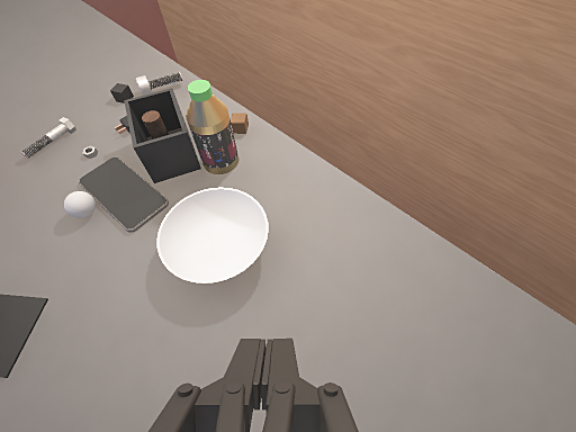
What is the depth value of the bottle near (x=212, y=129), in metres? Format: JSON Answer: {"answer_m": 0.457}
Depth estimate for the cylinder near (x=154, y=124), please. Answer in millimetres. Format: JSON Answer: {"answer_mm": 507}
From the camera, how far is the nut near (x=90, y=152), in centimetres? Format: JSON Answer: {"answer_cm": 55.9}
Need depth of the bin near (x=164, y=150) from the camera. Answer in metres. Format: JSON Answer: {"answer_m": 0.485}
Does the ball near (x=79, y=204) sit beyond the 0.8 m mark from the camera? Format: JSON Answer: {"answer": false}
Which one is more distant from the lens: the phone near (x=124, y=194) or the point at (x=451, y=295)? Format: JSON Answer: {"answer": "phone near (x=124, y=194)"}
